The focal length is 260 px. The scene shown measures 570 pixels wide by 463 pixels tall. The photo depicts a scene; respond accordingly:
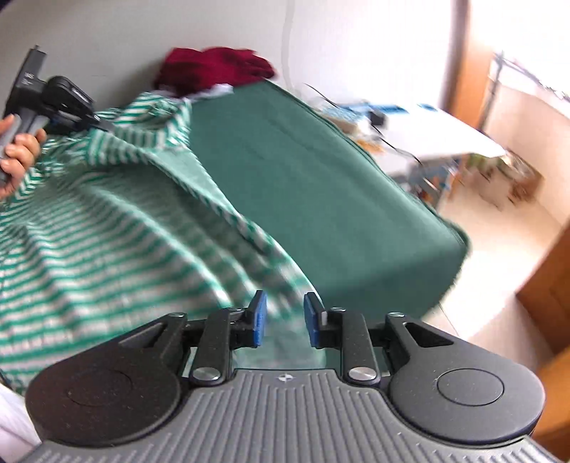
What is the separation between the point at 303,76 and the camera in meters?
0.81

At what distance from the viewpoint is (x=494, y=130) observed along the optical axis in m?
1.59

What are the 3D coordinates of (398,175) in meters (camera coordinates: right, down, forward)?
(0.263, -0.138, 0.572)

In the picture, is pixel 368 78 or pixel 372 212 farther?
pixel 368 78

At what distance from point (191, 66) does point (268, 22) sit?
0.34 m

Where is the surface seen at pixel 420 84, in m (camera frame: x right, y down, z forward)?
(0.628, -0.694, 0.976)

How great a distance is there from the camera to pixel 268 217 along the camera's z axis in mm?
228

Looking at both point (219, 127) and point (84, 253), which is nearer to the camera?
point (84, 253)

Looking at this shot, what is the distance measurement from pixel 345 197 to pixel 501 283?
4.399 feet

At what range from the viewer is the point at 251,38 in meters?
0.66

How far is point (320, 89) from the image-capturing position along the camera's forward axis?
866 millimetres

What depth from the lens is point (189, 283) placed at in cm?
17.0

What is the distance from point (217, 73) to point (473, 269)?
4.512ft

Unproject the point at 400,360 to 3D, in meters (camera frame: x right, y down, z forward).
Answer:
(0.032, 0.036, 0.064)

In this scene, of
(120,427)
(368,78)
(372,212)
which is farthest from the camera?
(368,78)

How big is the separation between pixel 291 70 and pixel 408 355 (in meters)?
0.93

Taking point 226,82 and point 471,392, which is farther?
point 226,82

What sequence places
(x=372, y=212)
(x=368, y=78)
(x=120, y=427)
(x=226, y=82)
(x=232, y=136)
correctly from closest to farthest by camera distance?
(x=120, y=427) < (x=372, y=212) < (x=232, y=136) < (x=226, y=82) < (x=368, y=78)

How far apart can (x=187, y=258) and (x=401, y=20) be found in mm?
1173

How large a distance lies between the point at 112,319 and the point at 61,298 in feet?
0.20

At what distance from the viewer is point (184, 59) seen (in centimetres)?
51.6

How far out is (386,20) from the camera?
2.388ft

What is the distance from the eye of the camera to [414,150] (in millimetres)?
615
